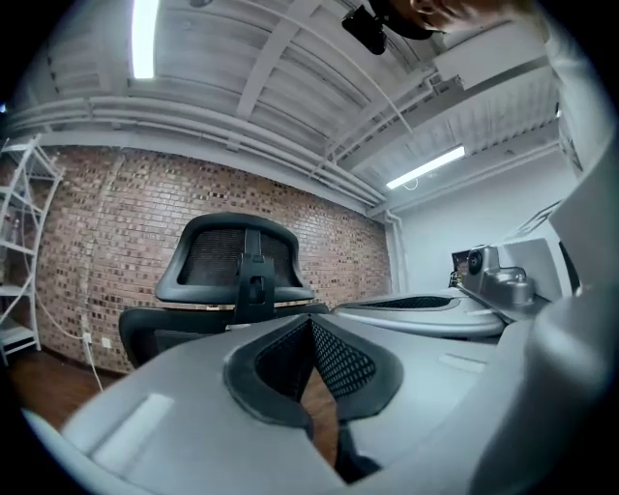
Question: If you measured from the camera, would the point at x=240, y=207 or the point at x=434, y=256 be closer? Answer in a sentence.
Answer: The point at x=240, y=207 is nearer the lens.

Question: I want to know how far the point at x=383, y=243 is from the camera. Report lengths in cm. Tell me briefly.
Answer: Around 318 cm.

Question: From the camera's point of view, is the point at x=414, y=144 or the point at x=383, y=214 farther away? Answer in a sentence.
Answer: The farther one is the point at x=383, y=214.

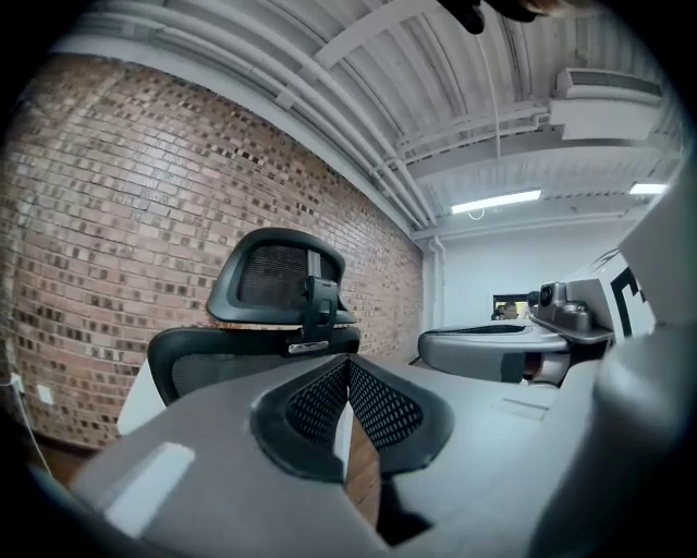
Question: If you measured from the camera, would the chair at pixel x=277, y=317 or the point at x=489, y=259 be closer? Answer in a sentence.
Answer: The chair at pixel x=277, y=317 is nearer the lens.

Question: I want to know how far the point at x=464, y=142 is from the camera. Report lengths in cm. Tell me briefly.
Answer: Around 111 cm.

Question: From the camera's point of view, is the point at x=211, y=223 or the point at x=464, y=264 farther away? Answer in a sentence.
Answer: The farther one is the point at x=464, y=264.

